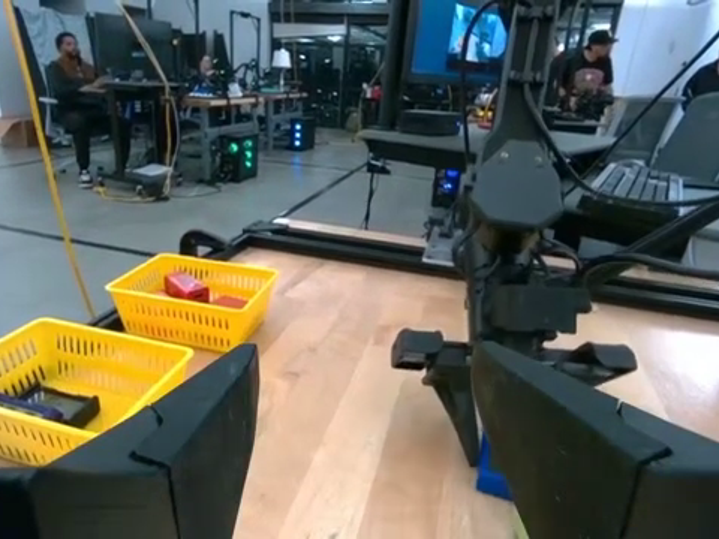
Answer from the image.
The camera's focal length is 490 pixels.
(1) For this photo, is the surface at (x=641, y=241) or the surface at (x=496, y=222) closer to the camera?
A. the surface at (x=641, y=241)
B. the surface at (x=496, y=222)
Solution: B. the surface at (x=496, y=222)
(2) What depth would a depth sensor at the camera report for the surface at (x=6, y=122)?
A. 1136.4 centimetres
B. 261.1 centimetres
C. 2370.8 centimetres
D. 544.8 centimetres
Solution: D. 544.8 centimetres
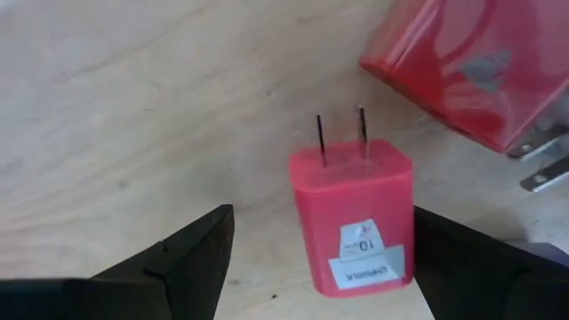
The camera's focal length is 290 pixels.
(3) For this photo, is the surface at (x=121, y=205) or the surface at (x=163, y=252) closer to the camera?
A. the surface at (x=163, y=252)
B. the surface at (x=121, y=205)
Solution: A. the surface at (x=163, y=252)
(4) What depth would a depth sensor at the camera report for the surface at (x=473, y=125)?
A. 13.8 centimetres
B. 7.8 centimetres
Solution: B. 7.8 centimetres
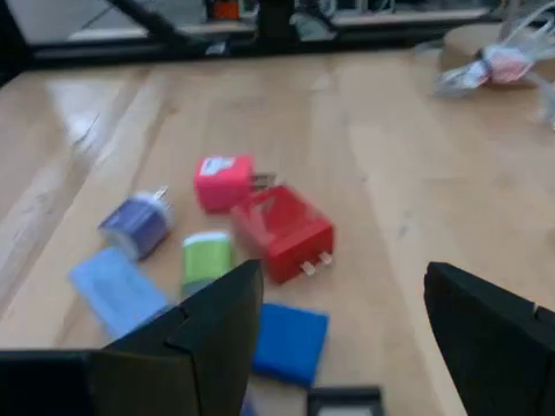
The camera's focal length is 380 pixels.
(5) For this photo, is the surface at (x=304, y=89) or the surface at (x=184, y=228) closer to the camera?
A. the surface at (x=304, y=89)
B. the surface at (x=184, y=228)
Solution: B. the surface at (x=184, y=228)
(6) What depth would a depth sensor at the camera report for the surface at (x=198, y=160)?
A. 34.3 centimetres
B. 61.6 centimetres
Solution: A. 34.3 centimetres
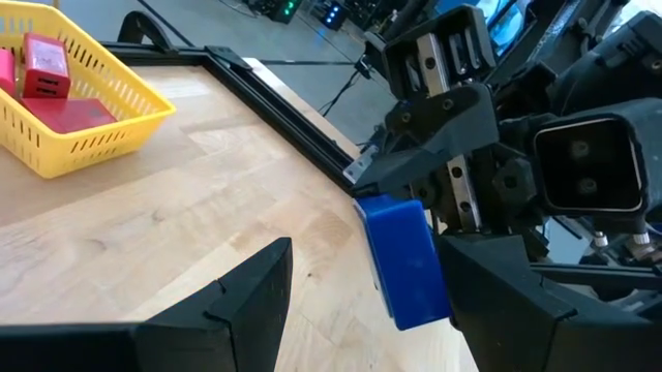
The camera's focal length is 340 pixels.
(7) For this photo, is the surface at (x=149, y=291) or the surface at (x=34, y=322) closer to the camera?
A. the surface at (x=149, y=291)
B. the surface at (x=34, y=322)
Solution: B. the surface at (x=34, y=322)
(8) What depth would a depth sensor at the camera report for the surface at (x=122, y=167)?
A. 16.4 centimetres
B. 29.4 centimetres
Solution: B. 29.4 centimetres
